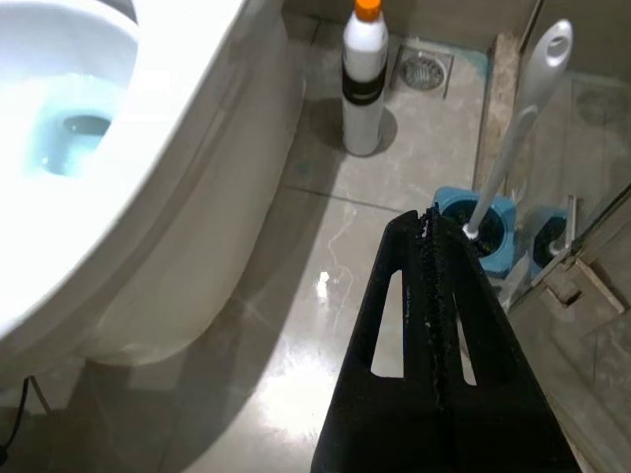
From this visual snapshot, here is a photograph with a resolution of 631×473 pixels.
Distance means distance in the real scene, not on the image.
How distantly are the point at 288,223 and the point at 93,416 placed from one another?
1.190 ft

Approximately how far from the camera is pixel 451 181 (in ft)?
2.554

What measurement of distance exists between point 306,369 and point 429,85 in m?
0.511

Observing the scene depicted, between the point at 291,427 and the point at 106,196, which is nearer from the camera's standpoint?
the point at 106,196

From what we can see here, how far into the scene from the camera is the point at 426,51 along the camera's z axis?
0.869m

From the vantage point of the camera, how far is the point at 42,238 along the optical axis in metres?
0.332

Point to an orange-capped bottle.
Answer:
(364, 73)

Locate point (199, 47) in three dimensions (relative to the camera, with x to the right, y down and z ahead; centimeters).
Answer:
(-8.6, -14.2, 39.1)

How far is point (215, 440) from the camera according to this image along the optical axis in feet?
2.126

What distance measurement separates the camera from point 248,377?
67.5cm

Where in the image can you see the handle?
(527, 120)

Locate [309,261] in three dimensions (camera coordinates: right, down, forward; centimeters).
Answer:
(-0.8, 3.6, 73.3)

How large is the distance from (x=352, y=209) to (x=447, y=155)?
185 mm

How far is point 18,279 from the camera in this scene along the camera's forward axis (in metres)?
0.323

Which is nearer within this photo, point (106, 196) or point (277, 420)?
point (106, 196)

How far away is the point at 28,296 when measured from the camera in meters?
0.319

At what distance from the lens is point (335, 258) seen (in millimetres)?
732

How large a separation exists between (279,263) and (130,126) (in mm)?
393
